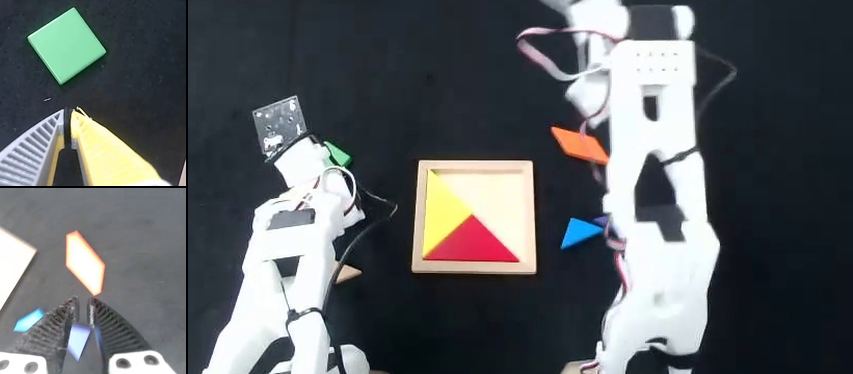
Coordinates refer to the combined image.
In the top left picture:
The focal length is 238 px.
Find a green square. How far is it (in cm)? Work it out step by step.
Position in the image: (66, 45)
Edge pixels: (49, 21), (84, 69)
Span in the image = √((84 − 49)² + (69 − 21)²) = 59 px
Physical span ≈ 3.6 cm
Depth = focal length × physical span ÷ span in the image = 238 × 3.6 ÷ 59 = 14.5 cm
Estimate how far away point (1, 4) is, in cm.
15.0
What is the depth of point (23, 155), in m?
0.096
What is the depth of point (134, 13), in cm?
15.9
